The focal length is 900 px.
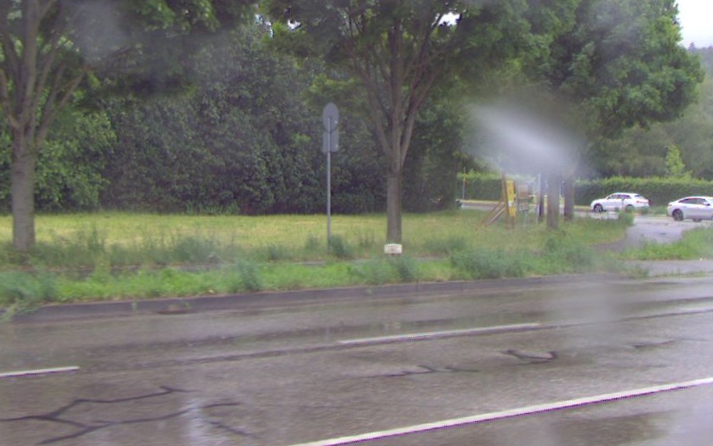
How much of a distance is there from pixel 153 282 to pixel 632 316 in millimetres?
6218

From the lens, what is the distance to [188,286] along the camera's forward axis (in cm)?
1256

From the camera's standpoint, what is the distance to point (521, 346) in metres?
9.39

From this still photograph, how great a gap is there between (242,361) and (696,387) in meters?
6.81

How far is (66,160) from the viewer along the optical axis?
144ft

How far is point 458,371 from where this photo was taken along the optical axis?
26.3 feet

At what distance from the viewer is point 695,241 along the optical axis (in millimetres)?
24841

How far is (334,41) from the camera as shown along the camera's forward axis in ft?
69.9

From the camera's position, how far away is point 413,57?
22703mm

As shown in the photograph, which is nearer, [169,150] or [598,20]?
[598,20]

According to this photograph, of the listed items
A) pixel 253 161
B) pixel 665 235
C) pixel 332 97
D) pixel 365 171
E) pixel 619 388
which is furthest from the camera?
pixel 365 171

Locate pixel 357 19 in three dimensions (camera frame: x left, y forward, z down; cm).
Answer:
(2, 2242, -483)

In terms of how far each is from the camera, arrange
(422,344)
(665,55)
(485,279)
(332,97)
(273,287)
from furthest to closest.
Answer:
(665,55) > (332,97) > (485,279) > (273,287) > (422,344)

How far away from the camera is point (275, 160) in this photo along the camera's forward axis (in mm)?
53730

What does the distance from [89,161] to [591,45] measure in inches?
1084

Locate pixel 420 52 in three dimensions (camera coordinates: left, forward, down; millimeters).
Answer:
(-1634, 24380, -4355)

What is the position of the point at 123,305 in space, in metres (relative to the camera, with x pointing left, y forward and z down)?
(3.10, 11.71, 1.05)

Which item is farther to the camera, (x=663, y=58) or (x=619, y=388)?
(x=663, y=58)

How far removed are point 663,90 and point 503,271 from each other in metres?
23.9

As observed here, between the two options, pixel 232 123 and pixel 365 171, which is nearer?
pixel 232 123

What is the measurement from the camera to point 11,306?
420 inches

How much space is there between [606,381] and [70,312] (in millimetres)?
6590

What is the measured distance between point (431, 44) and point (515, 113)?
8100 mm
